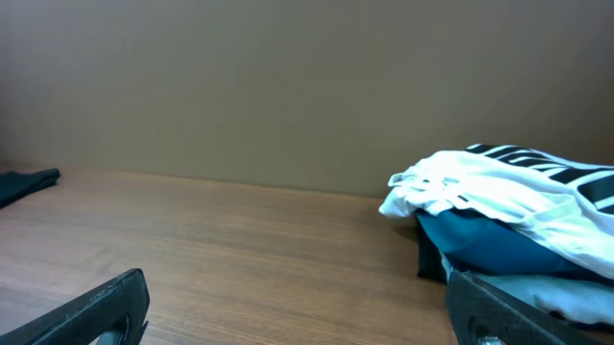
The white garment seen at x=461, y=180 moves left: farther from gripper? Reply YES or NO.
NO.

Which side of the jaws is the blue garment seen at x=484, y=248 on in the picture, left or right?
Right.

On the screen, which way vertically is the blue garment seen at x=484, y=248 from the white garment seen at x=461, y=180? Up or down?
Down.

Does a 0.5 m forward stroke of the gripper carry the fingertips past the blue garment seen at x=484, y=248? Reply YES or NO.
YES.

